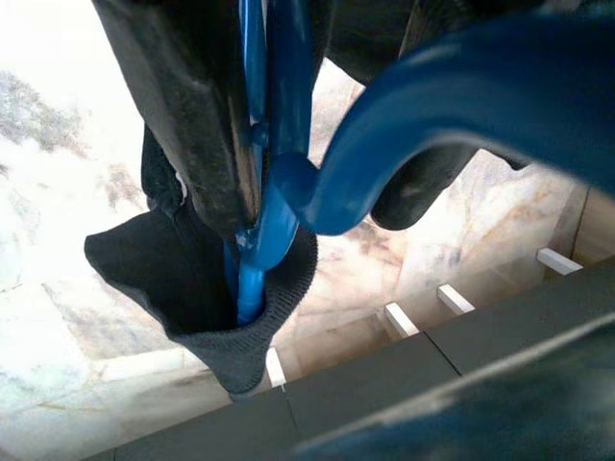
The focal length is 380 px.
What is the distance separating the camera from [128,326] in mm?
934

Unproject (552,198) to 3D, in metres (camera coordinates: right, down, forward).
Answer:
(0.785, -0.117, 1.216)

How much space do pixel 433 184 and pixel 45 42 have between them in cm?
79.3

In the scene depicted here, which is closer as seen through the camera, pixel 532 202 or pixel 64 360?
pixel 64 360

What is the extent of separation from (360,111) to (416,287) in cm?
119.2

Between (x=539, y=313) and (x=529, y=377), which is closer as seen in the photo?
(x=529, y=377)

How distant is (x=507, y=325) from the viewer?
913 millimetres

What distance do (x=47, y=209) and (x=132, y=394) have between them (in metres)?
0.555

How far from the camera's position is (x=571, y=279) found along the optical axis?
3.318 ft

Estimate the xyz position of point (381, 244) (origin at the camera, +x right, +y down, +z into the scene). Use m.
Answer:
(0.206, 0.027, 1.068)

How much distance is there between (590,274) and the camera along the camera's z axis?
3.328 ft

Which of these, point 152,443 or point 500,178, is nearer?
point 152,443

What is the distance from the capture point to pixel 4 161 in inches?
27.69

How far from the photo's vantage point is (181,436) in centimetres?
82.2

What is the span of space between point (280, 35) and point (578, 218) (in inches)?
57.92

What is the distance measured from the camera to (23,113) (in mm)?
677

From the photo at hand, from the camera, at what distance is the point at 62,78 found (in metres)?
0.670

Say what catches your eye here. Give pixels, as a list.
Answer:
- blue hanger (287, 115)
